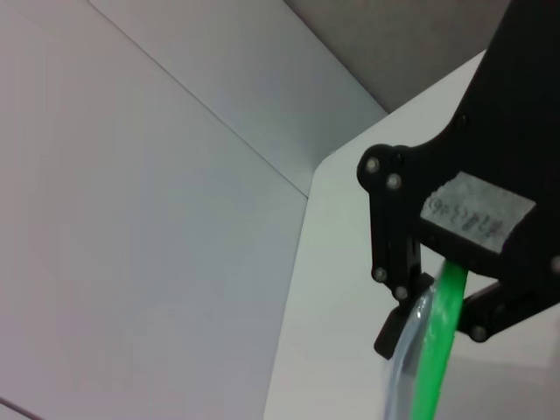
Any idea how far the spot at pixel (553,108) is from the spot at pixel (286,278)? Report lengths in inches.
Around 17.5 inches
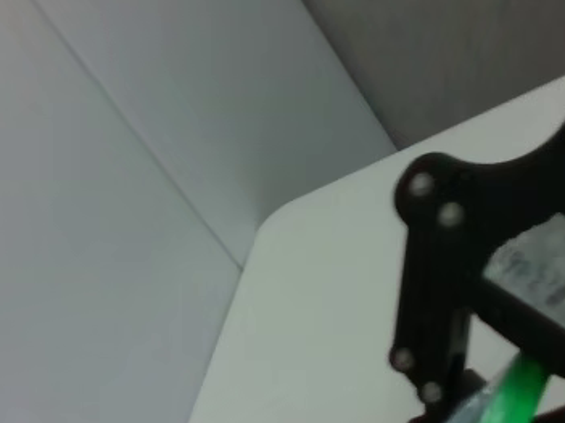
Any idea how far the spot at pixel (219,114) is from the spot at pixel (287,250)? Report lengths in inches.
Around 4.3 inches
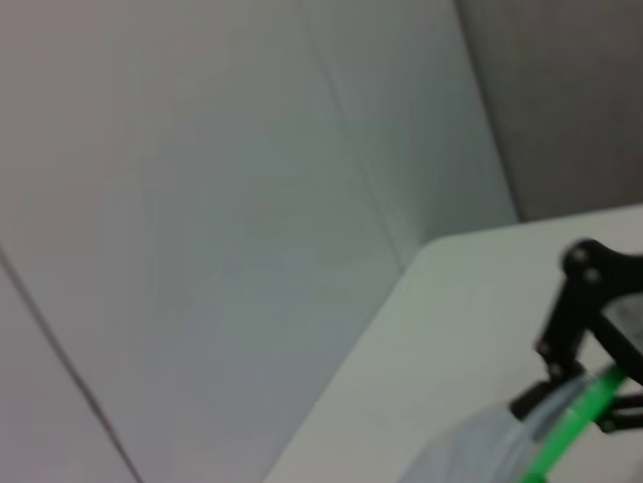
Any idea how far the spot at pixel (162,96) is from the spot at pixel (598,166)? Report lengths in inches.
Around 20.8 inches
